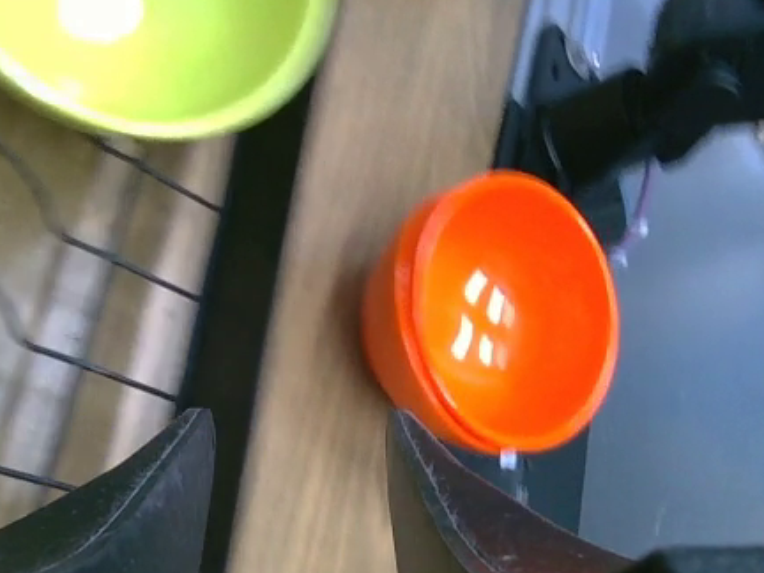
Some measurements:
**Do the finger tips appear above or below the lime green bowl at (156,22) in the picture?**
below

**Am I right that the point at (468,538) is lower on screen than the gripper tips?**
yes

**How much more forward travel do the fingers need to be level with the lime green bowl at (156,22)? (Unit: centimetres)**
14.4 centimetres

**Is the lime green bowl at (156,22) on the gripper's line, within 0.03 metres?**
no

